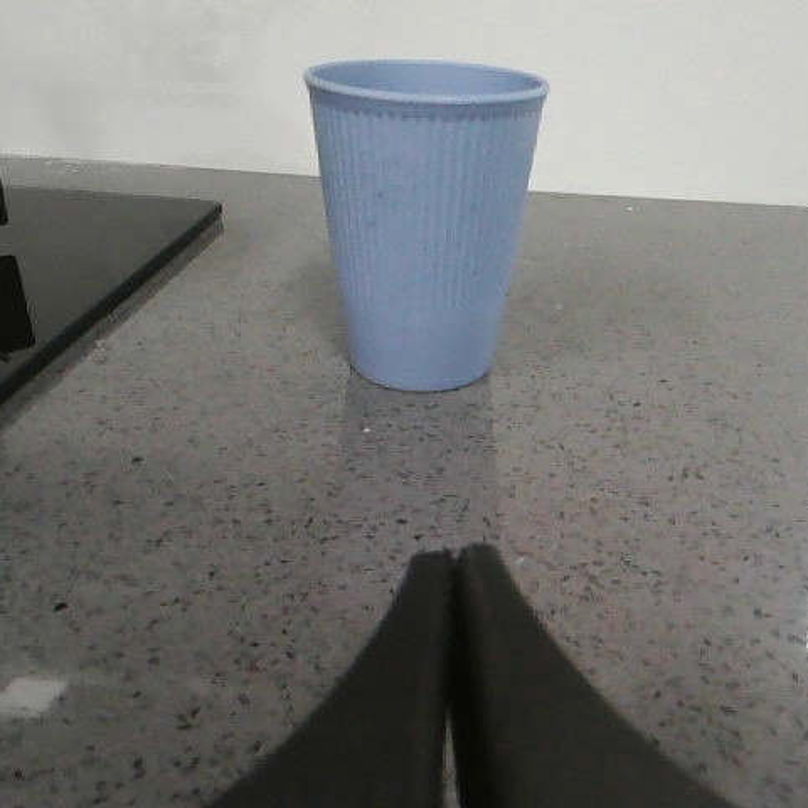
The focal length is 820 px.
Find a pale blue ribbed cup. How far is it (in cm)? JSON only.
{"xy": [425, 142], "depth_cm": 24.7}
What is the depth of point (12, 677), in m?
0.181
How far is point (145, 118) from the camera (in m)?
0.559
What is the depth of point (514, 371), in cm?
32.2
